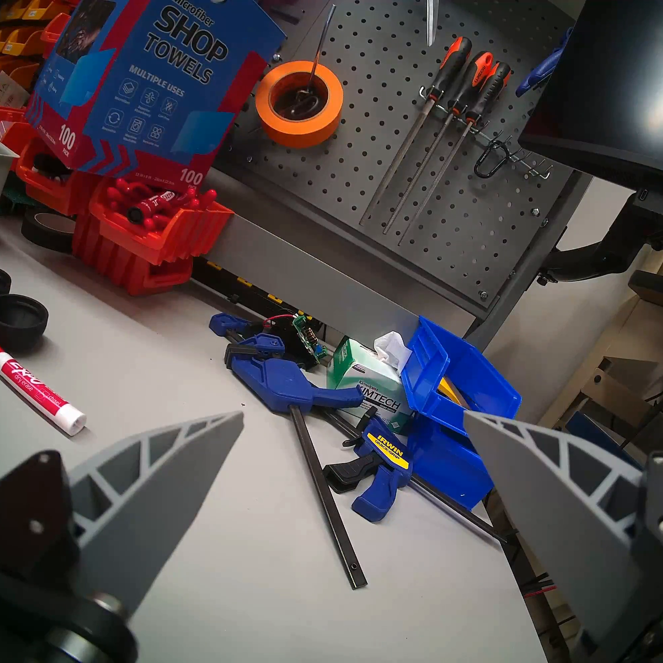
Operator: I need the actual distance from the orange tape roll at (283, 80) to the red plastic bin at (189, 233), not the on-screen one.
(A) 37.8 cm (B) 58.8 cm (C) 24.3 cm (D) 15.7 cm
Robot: C
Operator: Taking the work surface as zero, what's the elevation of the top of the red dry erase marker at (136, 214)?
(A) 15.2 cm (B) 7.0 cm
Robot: A
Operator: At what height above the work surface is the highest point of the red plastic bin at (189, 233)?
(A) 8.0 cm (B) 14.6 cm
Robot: B
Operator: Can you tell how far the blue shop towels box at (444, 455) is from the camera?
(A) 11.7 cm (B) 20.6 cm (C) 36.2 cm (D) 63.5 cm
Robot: C
